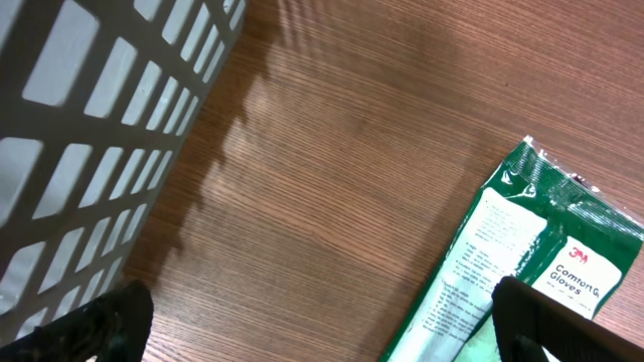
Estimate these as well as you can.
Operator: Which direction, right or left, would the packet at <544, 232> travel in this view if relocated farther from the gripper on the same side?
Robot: Right
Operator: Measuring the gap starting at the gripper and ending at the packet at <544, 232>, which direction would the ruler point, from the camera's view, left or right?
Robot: Right
